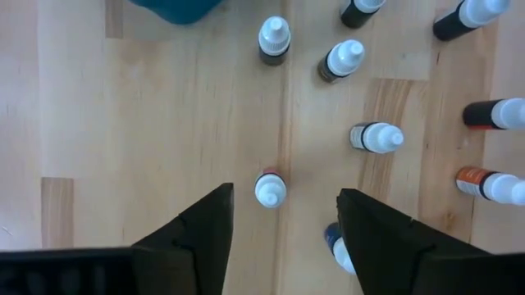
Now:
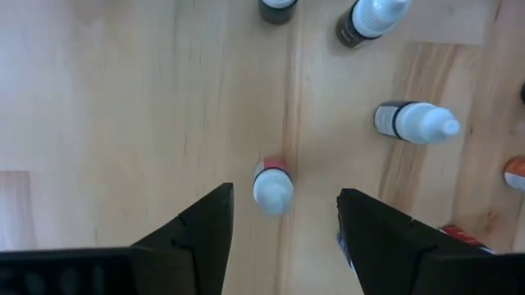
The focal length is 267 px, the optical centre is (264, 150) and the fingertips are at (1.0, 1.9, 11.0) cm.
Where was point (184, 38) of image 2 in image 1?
[202, 76]
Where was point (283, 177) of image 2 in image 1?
[278, 178]
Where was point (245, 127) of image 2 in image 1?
[248, 143]
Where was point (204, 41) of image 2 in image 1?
[218, 78]
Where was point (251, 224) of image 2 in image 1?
[252, 223]
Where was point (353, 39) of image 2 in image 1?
[329, 77]
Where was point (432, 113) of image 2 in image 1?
[386, 129]
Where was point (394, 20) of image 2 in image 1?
[356, 65]
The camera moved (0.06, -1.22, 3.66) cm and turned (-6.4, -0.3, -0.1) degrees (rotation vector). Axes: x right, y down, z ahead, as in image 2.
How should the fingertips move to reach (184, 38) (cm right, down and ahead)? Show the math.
In image 1: (202, 76)
Lens distortion: small, but the point shifts too little to triangulate reliably
Depth by eye ≈ 13.4 cm
Right of the camera = (x − centre x) × depth / focal length = (184 − 264) × 13.4 / 267 = -4.0 cm
Down from the camera = (y − centre y) × depth / focal length = (38 − 150) × 13.4 / 267 = -5.6 cm
From the fingertips = (right, down, depth) − fingertips = (-4.0, -5.6, 13.4) − (1.0, 1.9, 11.0) = (-5.0, -7.5, 2.4) cm
Would closing now pinch that exact spot? no
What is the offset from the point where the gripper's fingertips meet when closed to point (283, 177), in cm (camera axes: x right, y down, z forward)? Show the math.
In image 1: (278, 178)
Lens distortion: small
Without the rotation = (278, 178) rotated by (6.4, 0.3, 0.1) degrees = (279, 148)
Disparity in y = 148 − 177 = -29 px
Pixels from centre = 148 − 150 = -2 px
Depth = (focal length × move down − pixels from centre × move ahead) / disparity = (267 × (-1.22) − (-2) × 3.66) / (-29) = (-325.74 − (-7.32)) / (-29) = -318.42 / (-29) = 11.0 cm
Right of the camera = (x − centre x) × depth / focal length = (283 − 264) × 11.0 / 267 = 0.8 cm
Down from the camera = (y − centre y) × depth / focal length = (177 − 150) × 11.0 / 267 = 1.1 cm
From the fingertips = (right, down, depth) − fingertips = (0.8, 1.1, 11.0) − (1.0, 1.9, 11.0) = (-0.2, -0.8, 0.0) cm
Would closing now pinch that exact spot? yes
